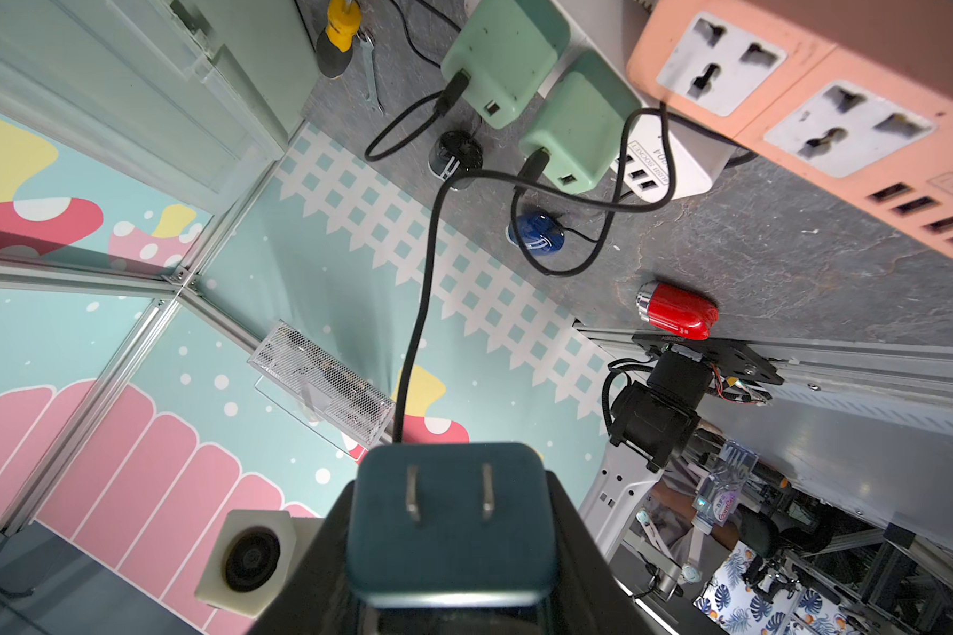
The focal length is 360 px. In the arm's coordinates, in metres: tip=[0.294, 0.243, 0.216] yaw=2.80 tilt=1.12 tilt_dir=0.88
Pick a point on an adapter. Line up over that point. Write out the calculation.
Adapter: at (450, 522)
Spot straight below the gripper: above the picture
Gap right in the picture: about -0.004 m
Gap up in the picture: about 0.023 m, ignoring height (the point only appears below the landing spot because of the viewpoint)
Picture right, in the arm's axes = (cos(yaw), sin(yaw)) = (cos(2.80), sin(2.80)) = (-0.942, 0.335)
Picture up, in the arm's axes = (-sin(yaw), cos(yaw)) = (-0.335, -0.942)
Move = gap right * picture right + gap up * picture up = -0.004 * (-0.942, 0.335) + 0.023 * (-0.335, -0.942) = (-0.004, -0.023) m
Target = tip + move = (0.294, 0.243) + (-0.004, -0.023) = (0.290, 0.220) m
Length of the move = sqrt((-0.004)^2 + (-0.023)^2) = 0.023 m
Lined up before moving (within 0.02 m)? 0.023 >= 0.02, so no
